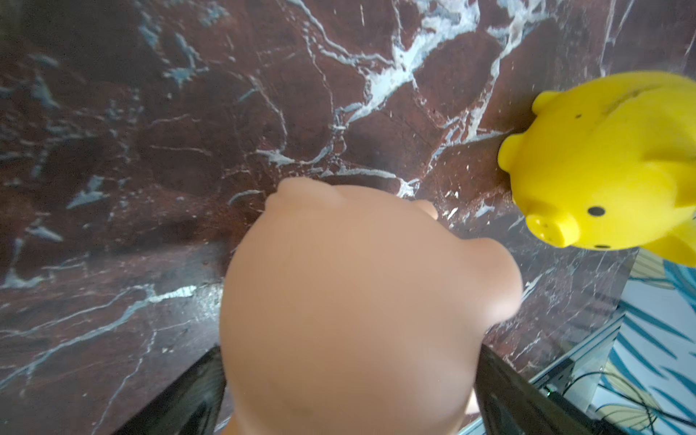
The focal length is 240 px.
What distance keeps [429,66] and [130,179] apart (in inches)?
6.73

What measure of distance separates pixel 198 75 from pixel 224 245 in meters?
0.08

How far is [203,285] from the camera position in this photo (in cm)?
13.3

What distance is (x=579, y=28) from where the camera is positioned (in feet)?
0.67

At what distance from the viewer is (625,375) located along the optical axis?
55.4cm

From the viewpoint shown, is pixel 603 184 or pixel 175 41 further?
pixel 603 184

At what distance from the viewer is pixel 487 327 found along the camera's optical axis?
0.256ft

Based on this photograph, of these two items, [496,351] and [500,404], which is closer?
[500,404]

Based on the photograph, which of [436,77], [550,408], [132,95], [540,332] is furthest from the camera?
[540,332]

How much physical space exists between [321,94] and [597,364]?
0.80 meters

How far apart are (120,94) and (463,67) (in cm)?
18.9

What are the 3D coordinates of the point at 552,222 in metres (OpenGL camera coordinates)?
(0.139, -0.003, -0.164)

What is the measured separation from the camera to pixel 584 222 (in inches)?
6.13

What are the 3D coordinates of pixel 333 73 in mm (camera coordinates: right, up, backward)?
(-7, 71, -130)

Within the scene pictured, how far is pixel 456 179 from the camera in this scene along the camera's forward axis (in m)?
0.19

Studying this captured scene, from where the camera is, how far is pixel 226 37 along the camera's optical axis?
0.350 feet

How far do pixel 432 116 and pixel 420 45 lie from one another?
0.131 feet

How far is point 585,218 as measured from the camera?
15.4 centimetres

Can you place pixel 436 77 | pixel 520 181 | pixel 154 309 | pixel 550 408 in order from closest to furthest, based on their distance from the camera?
pixel 550 408
pixel 154 309
pixel 436 77
pixel 520 181

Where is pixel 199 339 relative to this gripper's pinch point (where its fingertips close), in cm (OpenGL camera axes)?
(-8.5, -1.5, -4.5)

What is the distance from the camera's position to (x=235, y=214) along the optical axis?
0.13 m

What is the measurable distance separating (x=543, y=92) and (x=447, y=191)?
0.383 ft

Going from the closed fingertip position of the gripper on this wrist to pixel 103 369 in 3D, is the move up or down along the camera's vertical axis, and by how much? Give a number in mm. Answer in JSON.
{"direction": "down", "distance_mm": 22}

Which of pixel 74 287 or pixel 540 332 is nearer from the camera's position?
pixel 74 287

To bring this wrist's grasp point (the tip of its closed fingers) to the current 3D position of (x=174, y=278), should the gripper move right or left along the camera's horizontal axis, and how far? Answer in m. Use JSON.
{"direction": "left", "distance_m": 0.089}

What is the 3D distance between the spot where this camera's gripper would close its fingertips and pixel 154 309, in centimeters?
10.4

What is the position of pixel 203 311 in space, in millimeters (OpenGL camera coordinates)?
(-80, -49, -136)
